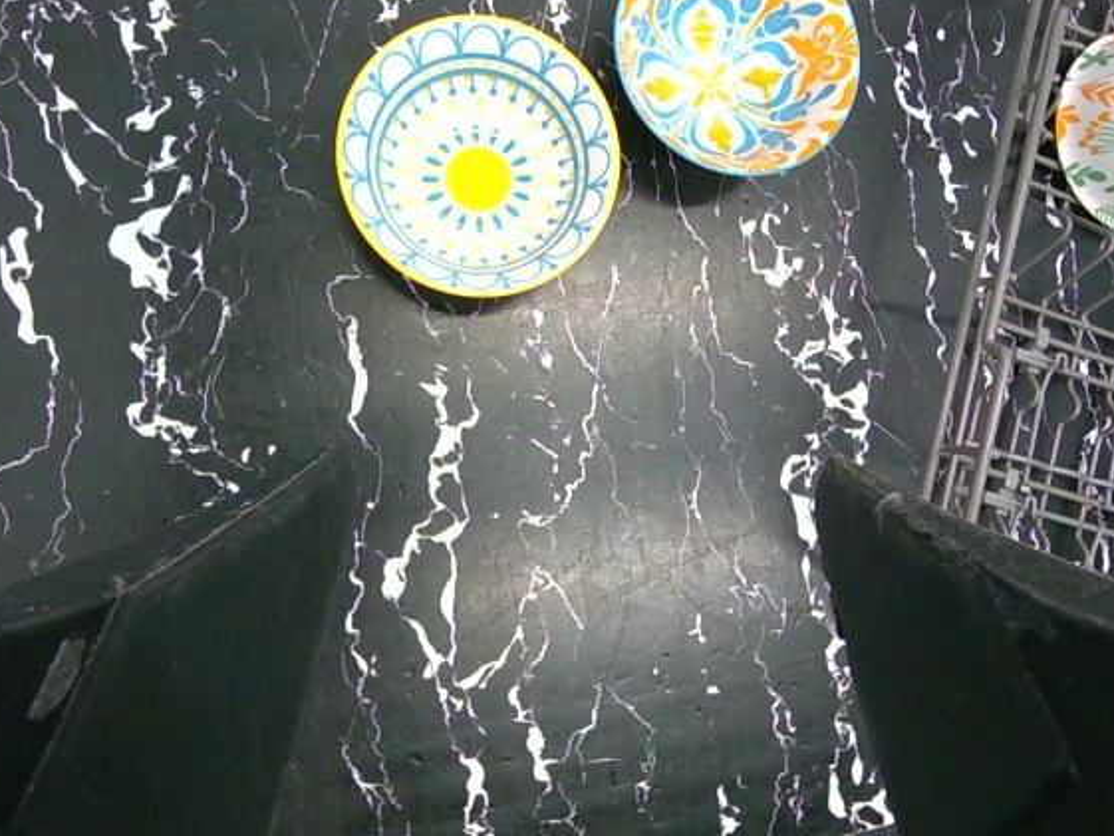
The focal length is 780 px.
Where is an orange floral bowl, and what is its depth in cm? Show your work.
Location: (735, 32)
Edges: (616, 49), (858, 49)
Apparent span = 858 - 616 = 242 px
Actual span: about 12.0 cm
Distance from the camera = focal length * actual span / apparent span = 780 * 12.0 / 242 = 38.7 cm
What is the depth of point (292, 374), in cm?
37.1
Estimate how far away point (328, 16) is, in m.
0.376
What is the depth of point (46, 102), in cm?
35.0
